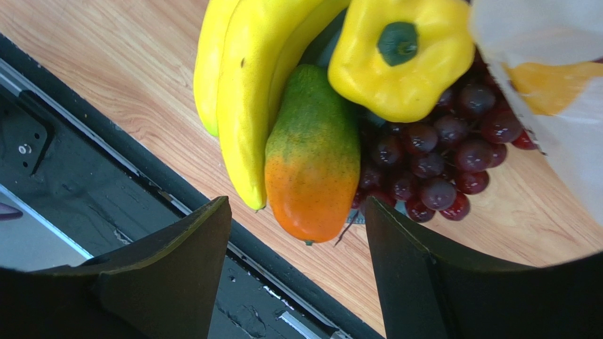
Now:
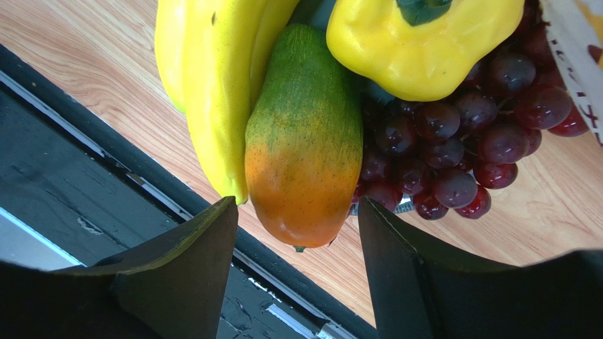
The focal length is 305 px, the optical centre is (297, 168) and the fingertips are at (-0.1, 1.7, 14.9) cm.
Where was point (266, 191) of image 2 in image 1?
[281, 193]
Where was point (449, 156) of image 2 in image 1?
[432, 167]
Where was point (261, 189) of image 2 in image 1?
[277, 192]
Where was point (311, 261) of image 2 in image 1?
[320, 269]
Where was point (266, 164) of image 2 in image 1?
[282, 172]
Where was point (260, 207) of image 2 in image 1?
[277, 207]
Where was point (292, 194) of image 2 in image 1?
[302, 195]
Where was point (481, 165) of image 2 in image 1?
[459, 174]
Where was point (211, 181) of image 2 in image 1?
[237, 189]
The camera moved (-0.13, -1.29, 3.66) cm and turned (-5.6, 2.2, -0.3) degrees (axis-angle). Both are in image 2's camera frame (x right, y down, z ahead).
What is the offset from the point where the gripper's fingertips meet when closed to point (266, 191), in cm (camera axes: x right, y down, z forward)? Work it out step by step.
In image 1: (281, 193)
Lens distortion: small
With the camera's turn undone = (281, 193) rotated by (5.6, -2.2, 0.3) degrees = (269, 163)
Shift in y = 163 - 191 = -28 px
Pixels from centre = 163 - 168 = -5 px
Depth = (focal length * move down - pixels from centre * move ahead) / shift = (305 * (-1.29) - (-5) * 3.66) / (-28) = (-393.45 - (-18.3)) / (-28) = -375.15 / (-28) = 13.4 cm
Right of the camera = (x - centre x) * depth / focal length = (266 - 297) * 13.4 / 305 = -1.4 cm
Down from the camera = (y - centre y) * depth / focal length = (191 - 168) * 13.4 / 305 = 1.0 cm
Offset = (right, down, depth) - fingertips = (-1.4, 1.0, 13.4) - (-0.1, 1.7, 14.9) = (-1.3, -0.7, -1.5) cm
Would the fingertips close on that exact spot? maybe
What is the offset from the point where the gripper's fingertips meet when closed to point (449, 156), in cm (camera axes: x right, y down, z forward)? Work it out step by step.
In image 1: (432, 167)
Lens distortion: small
With the camera's turn undone = (432, 167) rotated by (5.6, -2.2, 0.3) degrees = (419, 138)
Shift in x = 419 - 449 = -30 px
Pixels from centre = 419 - 297 = 122 px
Depth = (focal length * move right - pixels from centre * move ahead) / shift = (305 * (-0.13) - 122 * 3.66) / (-30) = (-39.65 - 446.52) / (-30) = -486.17 / (-30) = 16.2 cm
Right of the camera = (x - centre x) * depth / focal length = (449 - 297) * 16.2 / 305 = 8.1 cm
Down from the camera = (y - centre y) * depth / focal length = (156 - 168) * 16.2 / 305 = -0.6 cm
Offset = (right, down, depth) - fingertips = (8.1, -0.6, 16.2) - (-0.1, 1.7, 14.9) = (8.2, -2.3, 1.3) cm
Would the fingertips close on that exact spot? no
